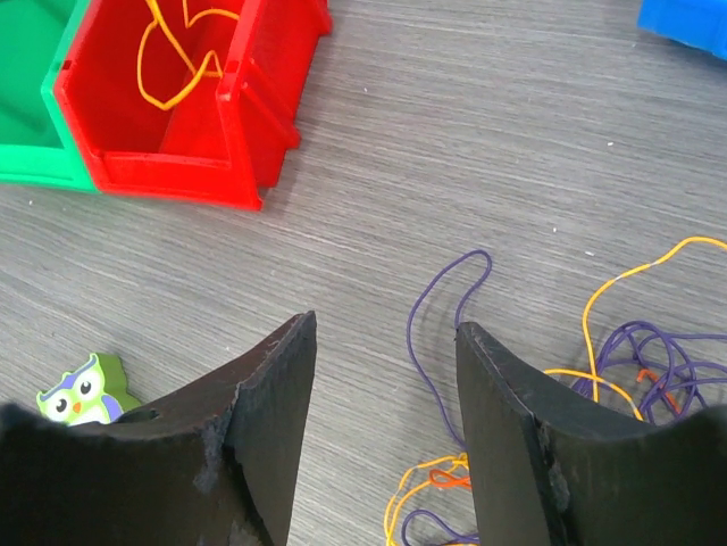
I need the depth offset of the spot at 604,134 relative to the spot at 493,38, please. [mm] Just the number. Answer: -40
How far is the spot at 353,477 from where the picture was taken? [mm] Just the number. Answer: 254
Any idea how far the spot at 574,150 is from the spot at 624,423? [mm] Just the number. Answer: 229
